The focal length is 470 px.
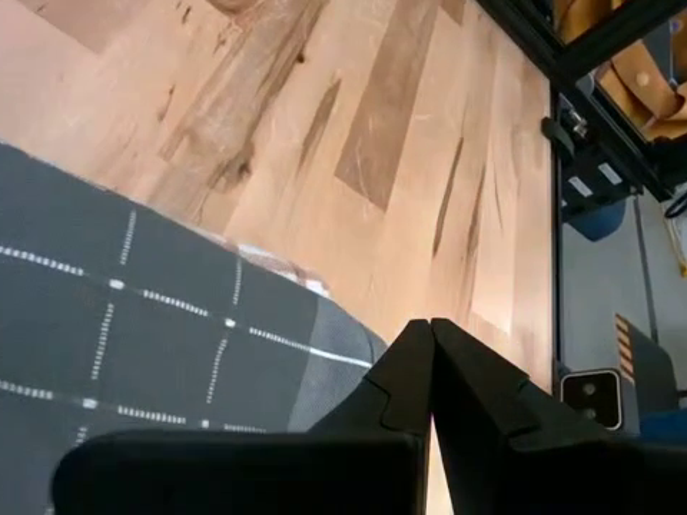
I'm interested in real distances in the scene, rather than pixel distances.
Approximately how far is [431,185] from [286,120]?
0.411 ft

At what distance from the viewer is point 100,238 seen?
0.20m

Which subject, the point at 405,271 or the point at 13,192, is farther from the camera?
the point at 405,271

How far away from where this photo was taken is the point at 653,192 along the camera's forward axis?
0.67 meters

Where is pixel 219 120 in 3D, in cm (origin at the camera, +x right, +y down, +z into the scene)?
(-6.8, -7.5, 26.0)

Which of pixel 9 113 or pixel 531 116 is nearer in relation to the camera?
pixel 9 113

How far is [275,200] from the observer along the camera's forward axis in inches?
10.21

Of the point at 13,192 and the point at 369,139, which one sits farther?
the point at 369,139

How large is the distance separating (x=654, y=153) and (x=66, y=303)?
2.479 ft

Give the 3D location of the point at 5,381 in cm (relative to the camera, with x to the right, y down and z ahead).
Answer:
(-11.6, 4.3, 16.5)

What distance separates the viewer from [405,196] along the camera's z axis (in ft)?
1.08

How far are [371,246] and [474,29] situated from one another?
364 mm

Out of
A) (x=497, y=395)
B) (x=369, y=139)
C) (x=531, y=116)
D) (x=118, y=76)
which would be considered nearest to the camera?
(x=497, y=395)

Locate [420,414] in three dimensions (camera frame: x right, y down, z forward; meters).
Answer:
(0.010, 0.021, 0.062)

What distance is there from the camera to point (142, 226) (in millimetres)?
211

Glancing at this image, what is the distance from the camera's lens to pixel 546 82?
1.951 ft

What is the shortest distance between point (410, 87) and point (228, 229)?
0.755ft

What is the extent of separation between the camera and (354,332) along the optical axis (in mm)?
258

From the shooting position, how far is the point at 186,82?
25.8 cm

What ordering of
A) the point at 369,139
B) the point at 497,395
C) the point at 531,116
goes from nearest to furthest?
1. the point at 497,395
2. the point at 369,139
3. the point at 531,116

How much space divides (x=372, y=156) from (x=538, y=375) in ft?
0.69

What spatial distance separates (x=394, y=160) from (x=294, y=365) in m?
0.17

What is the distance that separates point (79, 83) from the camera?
8.76 inches
